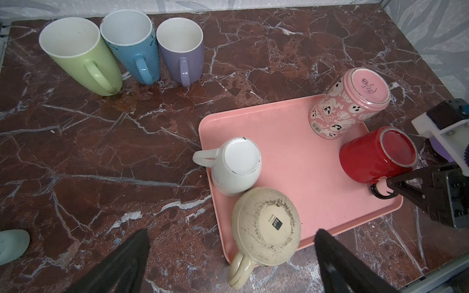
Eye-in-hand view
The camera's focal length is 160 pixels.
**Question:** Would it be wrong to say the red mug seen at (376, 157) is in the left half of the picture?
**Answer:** Yes.

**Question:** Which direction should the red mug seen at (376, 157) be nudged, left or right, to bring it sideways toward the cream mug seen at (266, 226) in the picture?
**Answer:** Left.

